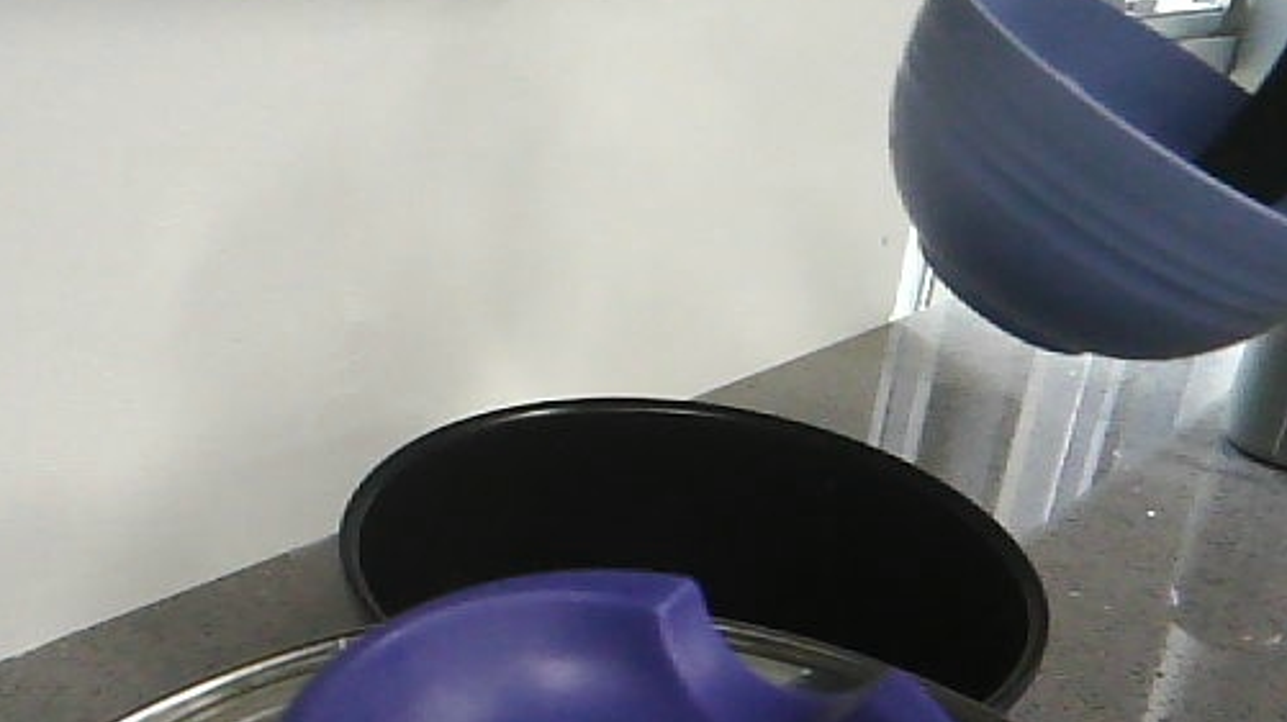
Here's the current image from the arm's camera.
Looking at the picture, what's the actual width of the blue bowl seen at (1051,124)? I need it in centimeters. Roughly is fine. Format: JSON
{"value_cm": 13}
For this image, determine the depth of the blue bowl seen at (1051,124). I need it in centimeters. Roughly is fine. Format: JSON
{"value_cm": 32}
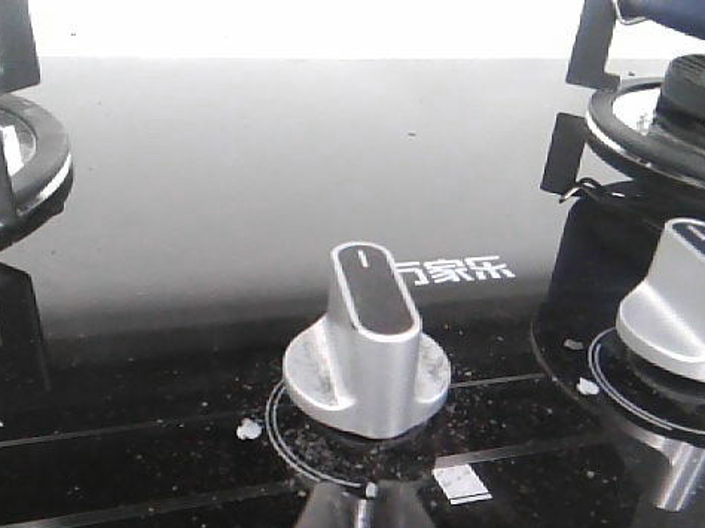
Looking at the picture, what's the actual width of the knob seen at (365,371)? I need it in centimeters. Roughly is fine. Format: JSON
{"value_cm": 4}
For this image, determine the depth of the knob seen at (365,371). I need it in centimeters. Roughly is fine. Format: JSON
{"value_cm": 17}
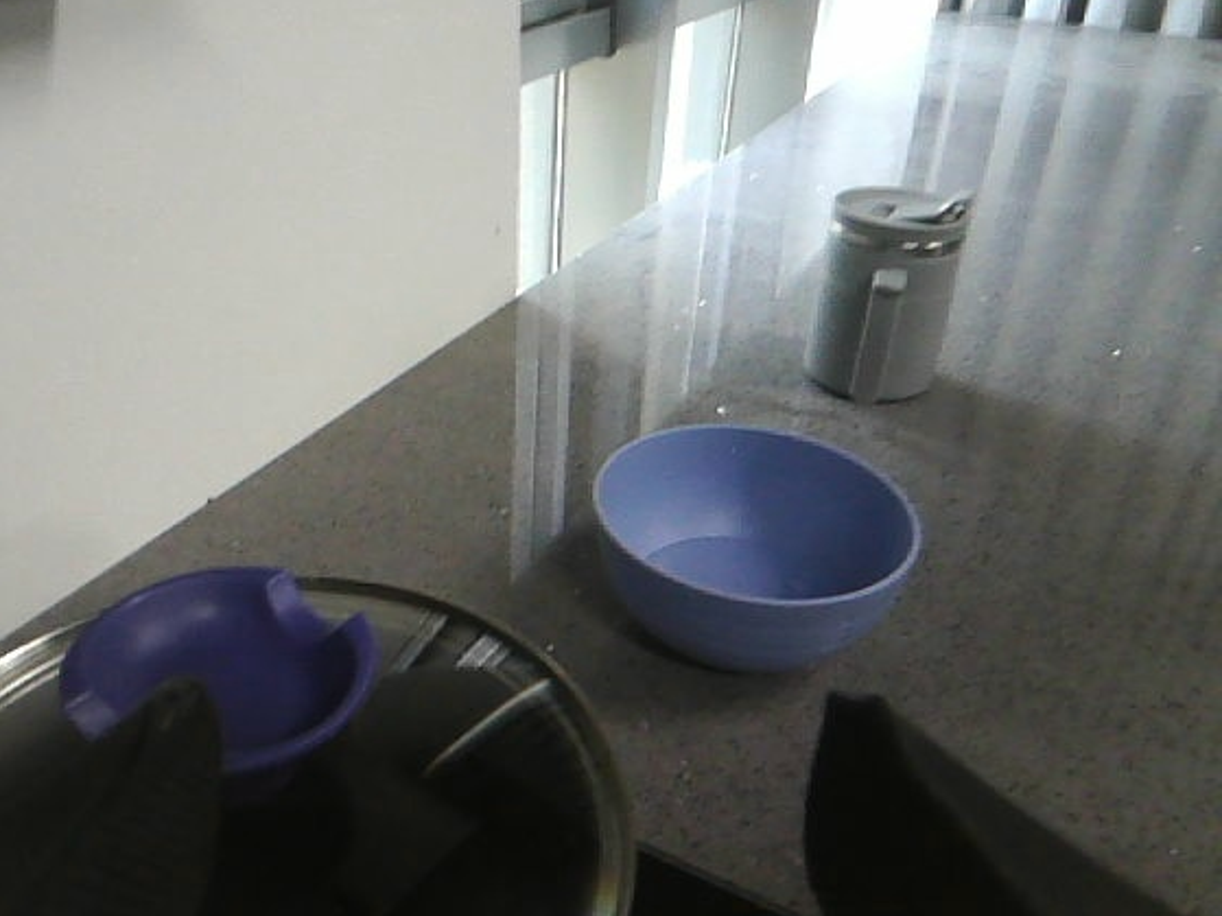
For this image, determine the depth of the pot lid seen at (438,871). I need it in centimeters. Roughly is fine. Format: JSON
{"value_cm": 23}
